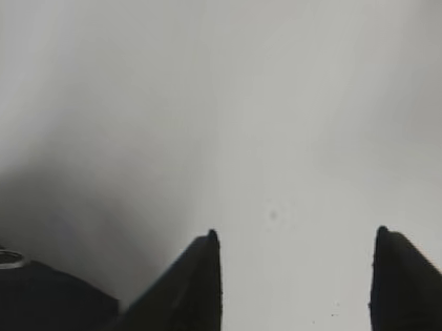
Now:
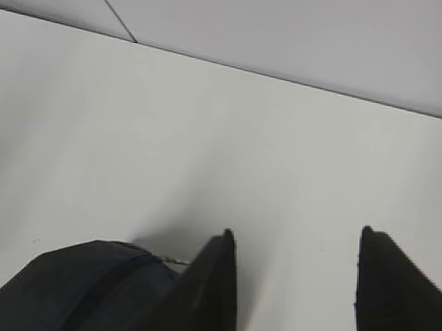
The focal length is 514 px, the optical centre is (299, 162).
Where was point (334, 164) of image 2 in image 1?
[299, 57]
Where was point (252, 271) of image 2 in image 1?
[161, 245]
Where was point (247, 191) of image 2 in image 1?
[150, 106]
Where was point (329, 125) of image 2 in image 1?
out of view
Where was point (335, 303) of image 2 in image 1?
[295, 306]
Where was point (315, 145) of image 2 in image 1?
[266, 21]
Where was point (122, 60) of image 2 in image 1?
out of view
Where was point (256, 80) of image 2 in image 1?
out of view
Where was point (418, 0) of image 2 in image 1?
out of view
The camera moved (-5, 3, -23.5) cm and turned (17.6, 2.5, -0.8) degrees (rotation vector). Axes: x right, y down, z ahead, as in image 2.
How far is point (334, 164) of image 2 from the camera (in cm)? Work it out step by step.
In image 1: (299, 57)
Lens distortion: small
With the camera's turn undone = (299, 57) rotated by (-17.6, -2.5, 0.8) degrees = (277, 216)
Shift in x = 277 - 334 = -57 px
Pixels from centre = 277 - 299 = -22 px
Depth = (focal length × move right - pixels from centre × move ahead) / shift = (514 × (-5) - (-22) × (-23.5)) / (-57) = (-2570 - 517) / (-57) = -3087 / (-57) = 54.2 cm
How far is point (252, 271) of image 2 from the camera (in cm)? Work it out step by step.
In image 1: (161, 245)
Lens distortion: small
With the camera's turn undone = (161, 245) rotated by (-17.6, -2.5, 0.8) degrees = (118, 421)
Shift in y = 421 - 271 = 150 px
Pixels from centre = 421 - 162 = 259 px
Depth = (focal length × move down - pixels from centre × move ahead) / shift = (514 × 3 - 259 × (-23.5)) / 150 = (1542 - (-6086.5)) / 150 = 7628.5 / 150 = 50.9 cm
